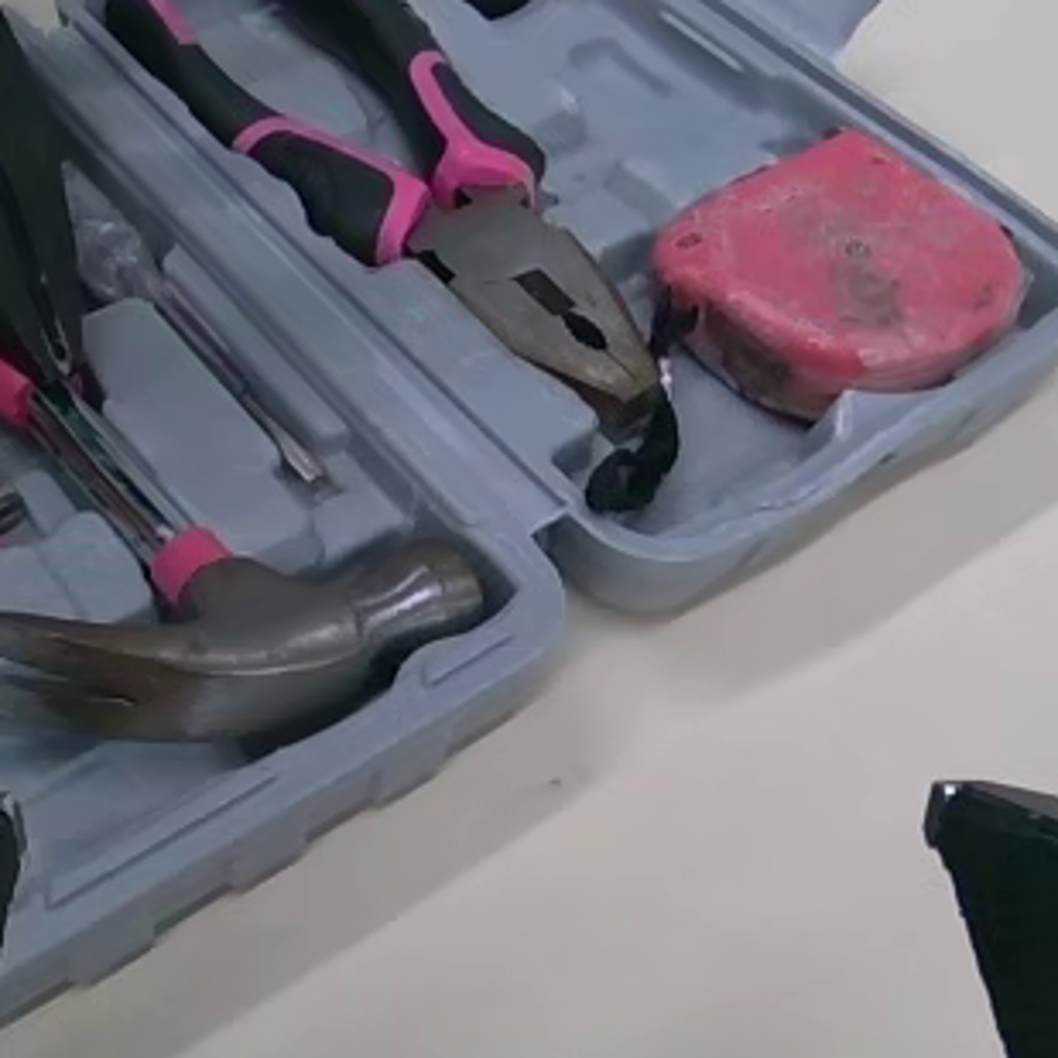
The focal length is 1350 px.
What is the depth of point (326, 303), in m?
0.24
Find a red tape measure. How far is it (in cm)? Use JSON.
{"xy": [840, 241], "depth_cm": 24.7}
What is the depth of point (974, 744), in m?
0.21
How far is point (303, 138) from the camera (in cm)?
26.7
